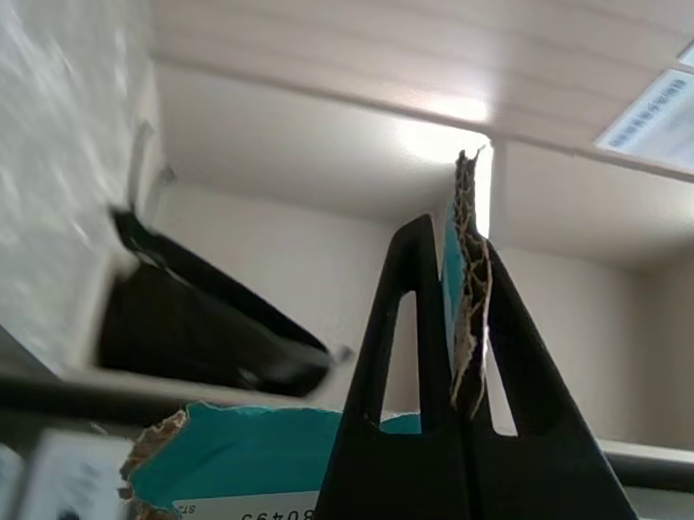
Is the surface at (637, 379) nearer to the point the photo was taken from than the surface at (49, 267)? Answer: no
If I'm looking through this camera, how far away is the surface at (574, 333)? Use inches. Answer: 54.5in
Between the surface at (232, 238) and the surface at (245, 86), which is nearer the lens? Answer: the surface at (245, 86)
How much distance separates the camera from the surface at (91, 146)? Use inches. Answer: 34.2in
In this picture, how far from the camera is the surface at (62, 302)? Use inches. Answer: 32.9in
